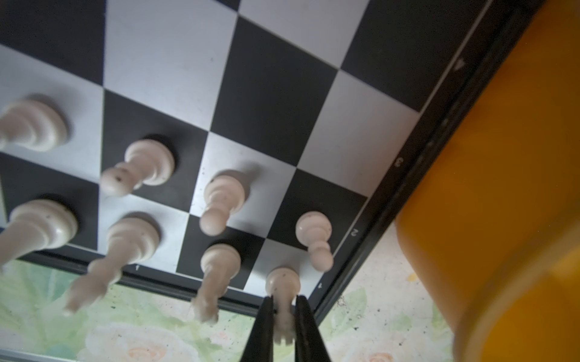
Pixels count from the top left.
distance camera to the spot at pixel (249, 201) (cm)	8.7
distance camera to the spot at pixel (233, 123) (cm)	7.4
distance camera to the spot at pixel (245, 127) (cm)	7.5
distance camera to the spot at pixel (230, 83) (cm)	6.9
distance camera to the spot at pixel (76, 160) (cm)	7.7
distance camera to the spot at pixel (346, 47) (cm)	6.6
